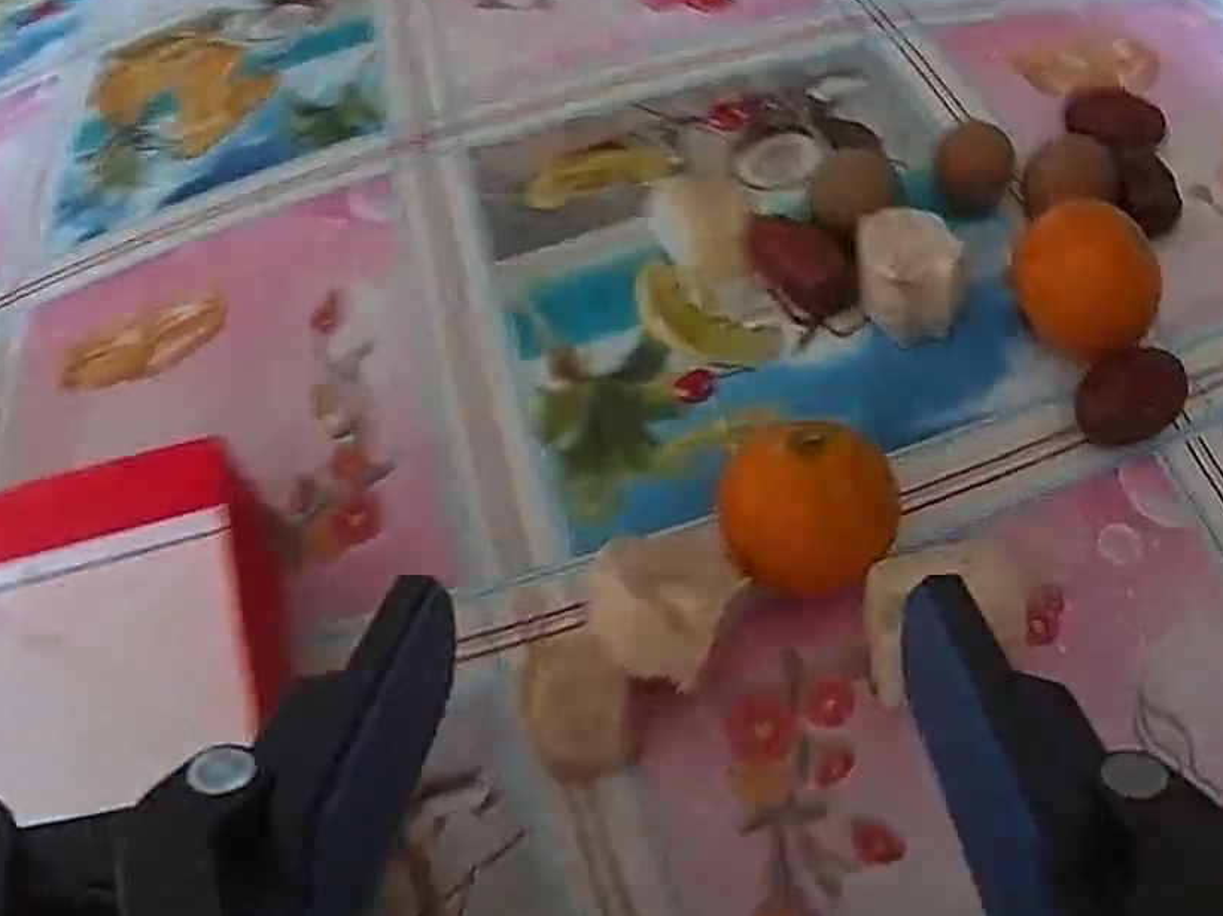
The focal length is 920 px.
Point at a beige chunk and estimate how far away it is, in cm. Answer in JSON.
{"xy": [663, 603], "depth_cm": 13.9}
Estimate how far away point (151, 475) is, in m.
0.157
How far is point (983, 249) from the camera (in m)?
0.206
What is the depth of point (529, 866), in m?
0.136
